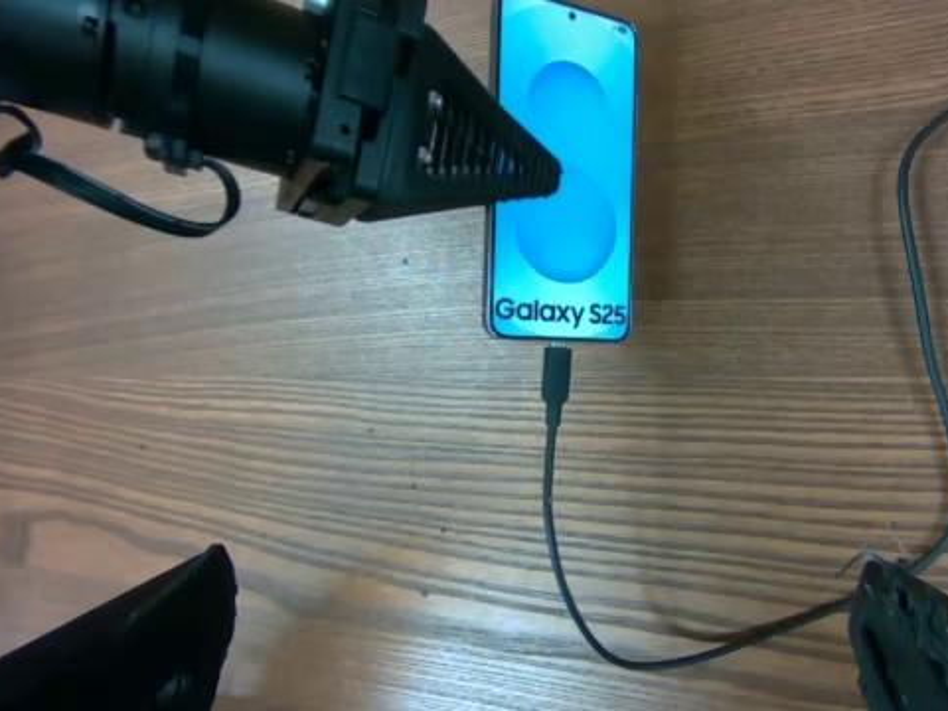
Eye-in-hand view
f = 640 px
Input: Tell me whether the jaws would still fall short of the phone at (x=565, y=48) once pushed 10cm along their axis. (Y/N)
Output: Y.
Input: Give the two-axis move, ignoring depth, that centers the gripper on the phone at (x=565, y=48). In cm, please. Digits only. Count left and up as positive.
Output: -0.7, 7.7
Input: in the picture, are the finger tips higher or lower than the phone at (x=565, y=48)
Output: Lower.
